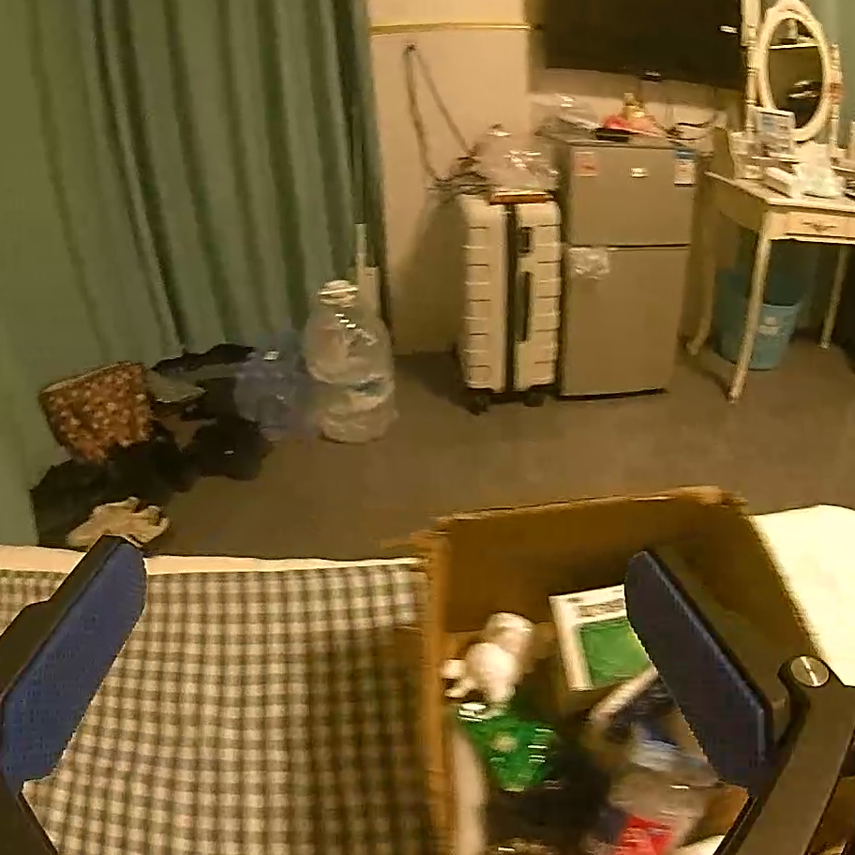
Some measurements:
distant one of the white plush toy located at column 494, row 663, the green packet located at column 516, row 747: the white plush toy
more distant: the white bottle located at column 349, row 358 or the box located at column 489, row 561: the white bottle
the white bottle located at column 349, row 358 longest visible dimension: 46 centimeters
